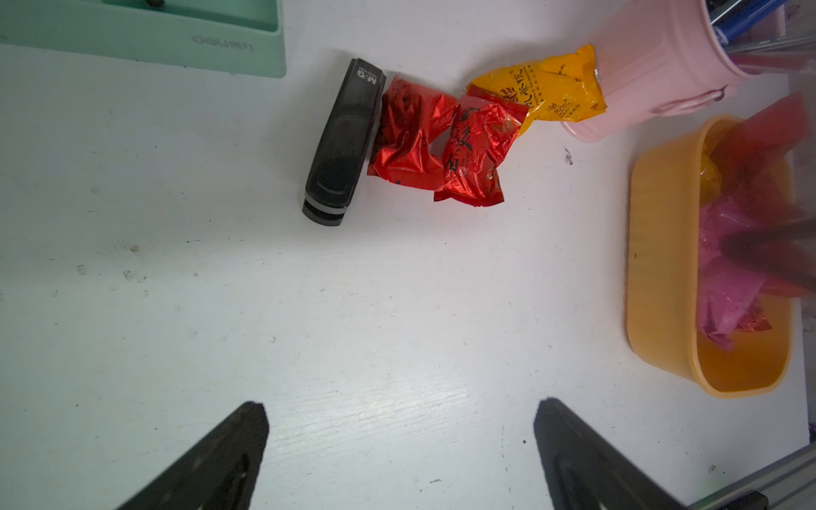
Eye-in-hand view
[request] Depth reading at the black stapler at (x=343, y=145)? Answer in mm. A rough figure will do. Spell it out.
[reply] one hundred seventy-eight millimetres
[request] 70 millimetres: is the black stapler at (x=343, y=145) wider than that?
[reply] no
